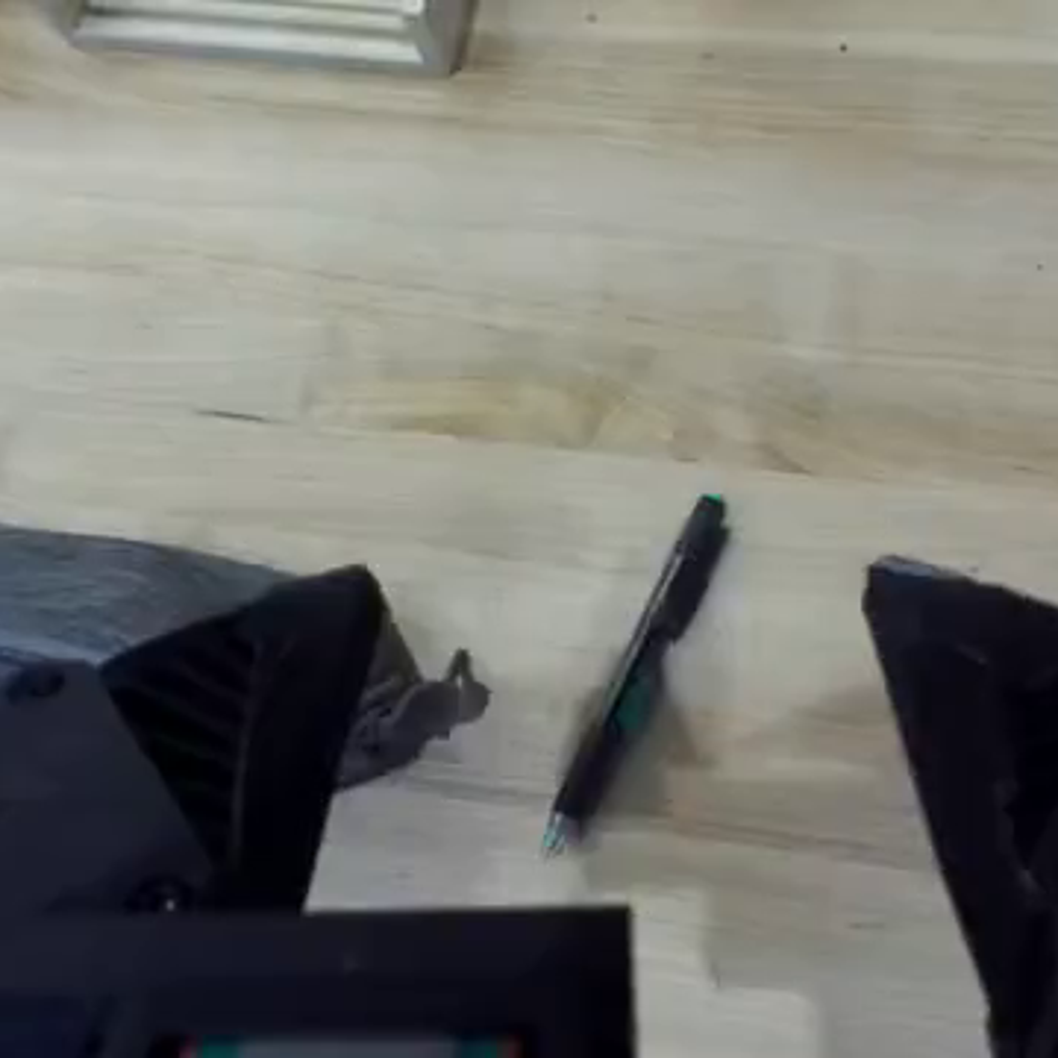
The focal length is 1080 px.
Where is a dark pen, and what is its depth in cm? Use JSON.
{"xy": [642, 668], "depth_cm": 39.1}
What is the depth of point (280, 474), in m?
0.432
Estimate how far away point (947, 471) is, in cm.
40.0
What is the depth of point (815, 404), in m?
0.412
